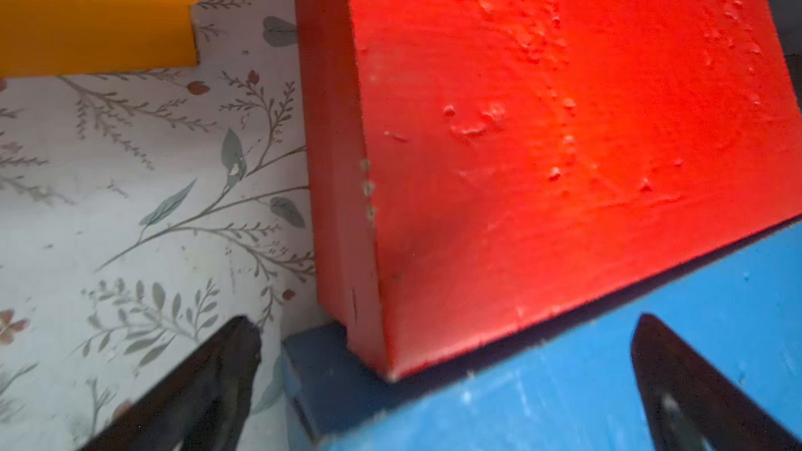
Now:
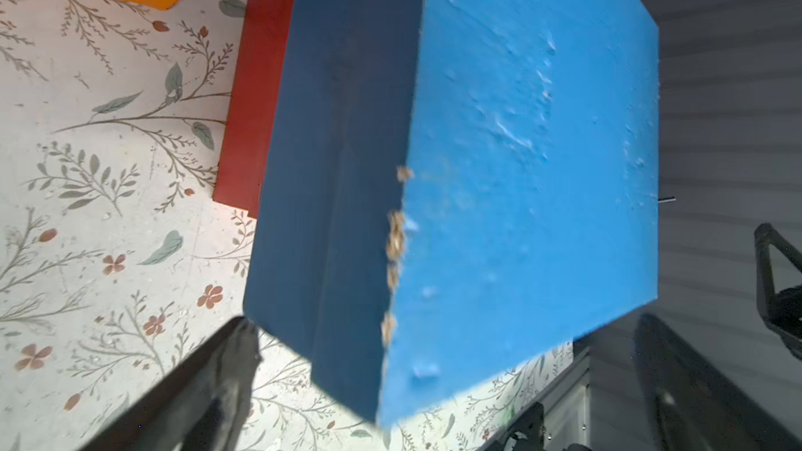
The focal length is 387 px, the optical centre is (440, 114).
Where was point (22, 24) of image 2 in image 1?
[29, 141]
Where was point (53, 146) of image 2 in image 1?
[101, 288]
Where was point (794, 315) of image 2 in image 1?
out of view
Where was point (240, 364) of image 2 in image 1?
on the gripper
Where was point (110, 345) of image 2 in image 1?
out of view
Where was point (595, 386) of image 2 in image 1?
out of view
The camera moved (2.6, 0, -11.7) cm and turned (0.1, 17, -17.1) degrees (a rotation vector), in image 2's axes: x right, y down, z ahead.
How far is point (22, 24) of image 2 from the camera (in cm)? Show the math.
Same point in image 1: (29, 141)
Lens distortion: small
Without the rotation = (29, 141) rotated by (-0.1, -17, 17.1) degrees = (-323, -55)
Disparity in x = -323 − 22 = -345 px
Pixels from centre = -323 − 440 = -763 px
Depth = (focal length × move right − pixels from centre × move ahead) / disparity = (387 × 2.6 − (-763) × (-11.7)) / (-345) = (1006.2 − 8927.1) / (-345) = -7920.9 / (-345) = 23.0 cm
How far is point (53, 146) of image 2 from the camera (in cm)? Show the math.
Same point in image 1: (101, 288)
Lens distortion: small, but non-square pixels can throw off triangulation
Depth by eye ≈ 23.5 cm
